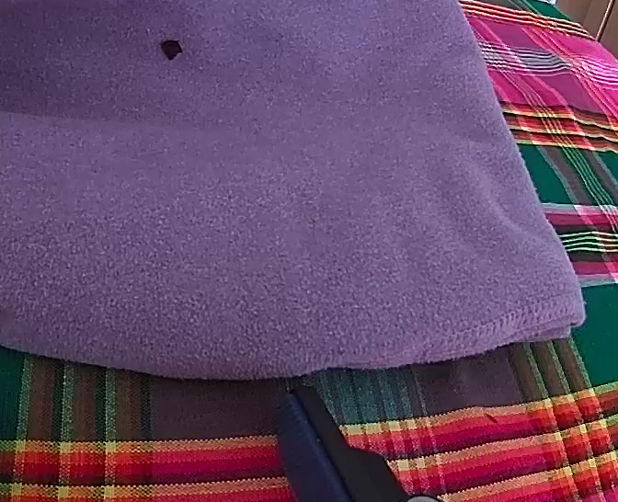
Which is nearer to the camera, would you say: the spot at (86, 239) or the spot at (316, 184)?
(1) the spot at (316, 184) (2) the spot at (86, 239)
2
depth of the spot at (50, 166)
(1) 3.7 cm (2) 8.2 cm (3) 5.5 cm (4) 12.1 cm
4
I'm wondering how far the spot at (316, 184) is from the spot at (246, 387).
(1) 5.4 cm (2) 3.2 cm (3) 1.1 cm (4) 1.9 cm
1
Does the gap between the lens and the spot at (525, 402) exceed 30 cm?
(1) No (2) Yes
1
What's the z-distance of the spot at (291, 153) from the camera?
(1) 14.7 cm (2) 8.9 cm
1
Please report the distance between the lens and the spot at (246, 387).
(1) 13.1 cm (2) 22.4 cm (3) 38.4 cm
1
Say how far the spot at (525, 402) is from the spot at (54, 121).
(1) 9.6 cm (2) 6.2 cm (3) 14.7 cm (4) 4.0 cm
3
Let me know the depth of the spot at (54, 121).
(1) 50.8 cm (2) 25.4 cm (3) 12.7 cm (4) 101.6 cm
3
